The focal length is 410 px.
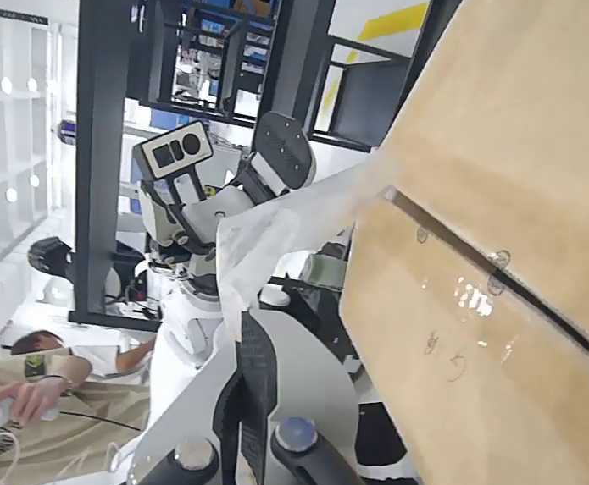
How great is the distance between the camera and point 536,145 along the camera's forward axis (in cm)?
19.5

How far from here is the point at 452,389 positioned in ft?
0.673

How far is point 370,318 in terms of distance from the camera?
0.990 ft

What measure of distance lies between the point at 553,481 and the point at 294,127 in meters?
0.254

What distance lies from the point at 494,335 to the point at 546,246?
0.044 meters

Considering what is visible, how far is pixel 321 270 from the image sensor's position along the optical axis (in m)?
1.139

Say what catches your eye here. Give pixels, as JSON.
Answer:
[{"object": "clear tape strip", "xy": [279, 230]}]

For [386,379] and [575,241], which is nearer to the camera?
[575,241]

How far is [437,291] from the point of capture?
235 mm

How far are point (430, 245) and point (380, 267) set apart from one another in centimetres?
5.7

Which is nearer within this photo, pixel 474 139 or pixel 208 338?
pixel 474 139

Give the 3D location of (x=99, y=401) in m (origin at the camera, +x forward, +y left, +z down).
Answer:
(0.898, 0.469, 0.384)

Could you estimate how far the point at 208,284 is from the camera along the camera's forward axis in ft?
1.225

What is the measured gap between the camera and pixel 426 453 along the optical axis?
0.214 m

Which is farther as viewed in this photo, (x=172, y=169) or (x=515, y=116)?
(x=172, y=169)

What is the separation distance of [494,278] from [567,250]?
3.8cm

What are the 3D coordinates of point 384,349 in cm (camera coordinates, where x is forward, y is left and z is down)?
(27.5, -6.1, 7.5)

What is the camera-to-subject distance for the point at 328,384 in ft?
0.301
